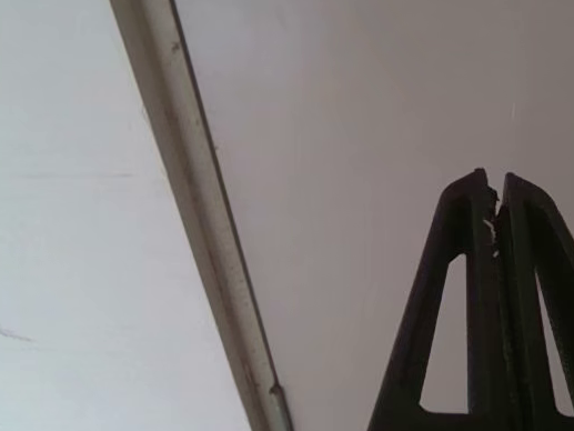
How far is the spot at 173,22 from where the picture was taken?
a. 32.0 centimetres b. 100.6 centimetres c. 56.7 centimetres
c. 56.7 centimetres
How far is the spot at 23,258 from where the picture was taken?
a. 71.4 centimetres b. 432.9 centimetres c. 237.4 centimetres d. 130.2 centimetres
a. 71.4 centimetres
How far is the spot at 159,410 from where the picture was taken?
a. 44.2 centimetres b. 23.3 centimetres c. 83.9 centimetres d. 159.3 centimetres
c. 83.9 centimetres
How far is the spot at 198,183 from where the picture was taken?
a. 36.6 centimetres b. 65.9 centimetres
b. 65.9 centimetres
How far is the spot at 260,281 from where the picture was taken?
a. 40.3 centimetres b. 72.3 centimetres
b. 72.3 centimetres
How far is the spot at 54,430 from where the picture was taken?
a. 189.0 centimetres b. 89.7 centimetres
b. 89.7 centimetres
